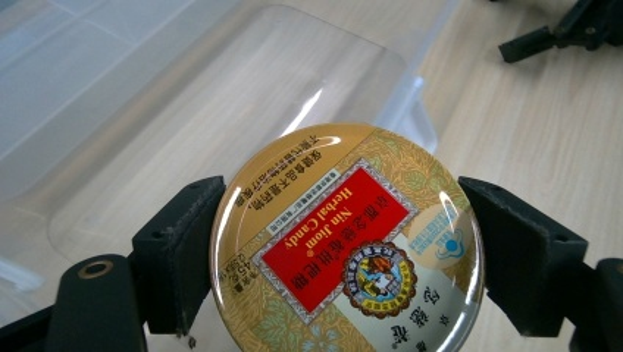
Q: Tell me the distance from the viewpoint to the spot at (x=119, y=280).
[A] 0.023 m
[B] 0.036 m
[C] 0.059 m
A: C
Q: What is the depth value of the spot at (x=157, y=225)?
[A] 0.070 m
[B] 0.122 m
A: A
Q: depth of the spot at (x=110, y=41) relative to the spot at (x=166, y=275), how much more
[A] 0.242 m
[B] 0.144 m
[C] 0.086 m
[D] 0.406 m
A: A
